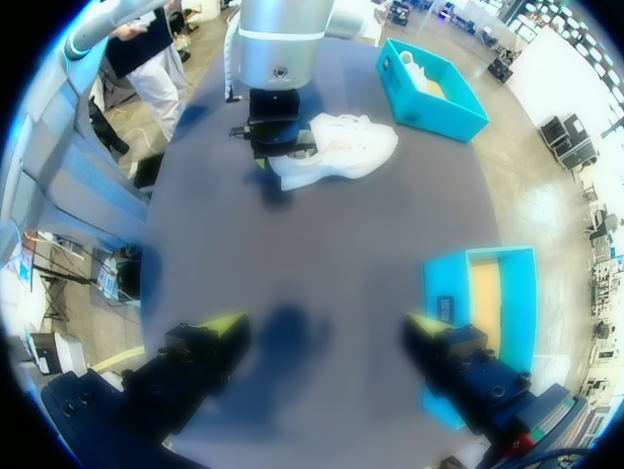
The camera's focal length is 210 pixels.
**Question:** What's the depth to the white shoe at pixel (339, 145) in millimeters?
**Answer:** 387 millimetres

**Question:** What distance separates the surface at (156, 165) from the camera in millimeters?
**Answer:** 867 millimetres

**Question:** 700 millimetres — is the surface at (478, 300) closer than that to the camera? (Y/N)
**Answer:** Y

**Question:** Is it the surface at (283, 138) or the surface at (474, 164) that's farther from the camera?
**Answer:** The surface at (474, 164)

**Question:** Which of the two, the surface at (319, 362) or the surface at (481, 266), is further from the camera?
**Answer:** The surface at (481, 266)

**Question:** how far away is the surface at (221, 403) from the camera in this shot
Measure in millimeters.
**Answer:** 315 millimetres

